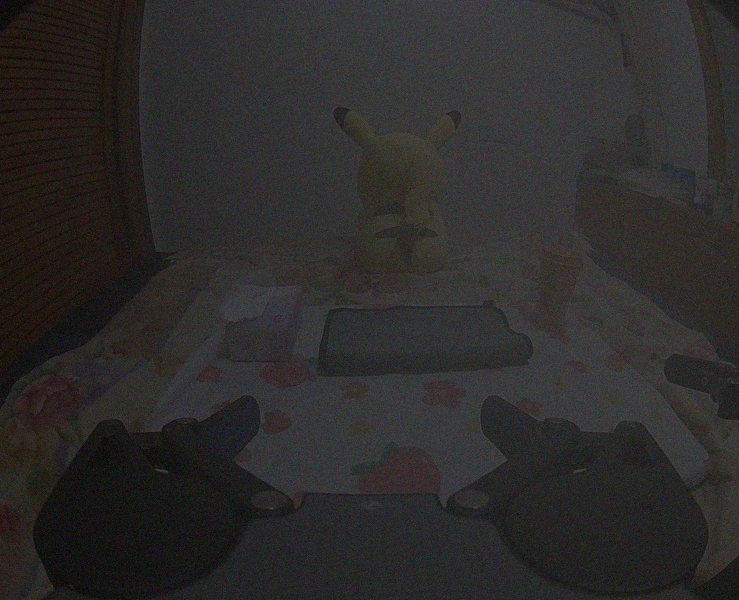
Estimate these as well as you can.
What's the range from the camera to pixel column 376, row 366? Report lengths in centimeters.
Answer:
approximately 44.6 cm
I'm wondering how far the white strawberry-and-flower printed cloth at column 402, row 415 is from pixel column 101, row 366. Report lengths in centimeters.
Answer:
approximately 47.4 cm
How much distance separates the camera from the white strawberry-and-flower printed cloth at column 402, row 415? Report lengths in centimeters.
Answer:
approximately 37.7 cm
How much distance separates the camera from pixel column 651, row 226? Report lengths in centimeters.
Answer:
approximately 116.8 cm
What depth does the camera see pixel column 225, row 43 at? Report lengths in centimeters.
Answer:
approximately 125.4 cm
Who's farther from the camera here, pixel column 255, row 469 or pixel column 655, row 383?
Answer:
pixel column 655, row 383
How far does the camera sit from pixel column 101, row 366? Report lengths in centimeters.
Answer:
approximately 42.4 cm
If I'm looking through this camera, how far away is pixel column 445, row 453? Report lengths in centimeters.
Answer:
approximately 32.3 cm
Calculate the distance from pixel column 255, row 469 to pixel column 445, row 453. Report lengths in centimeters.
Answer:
approximately 19.0 cm
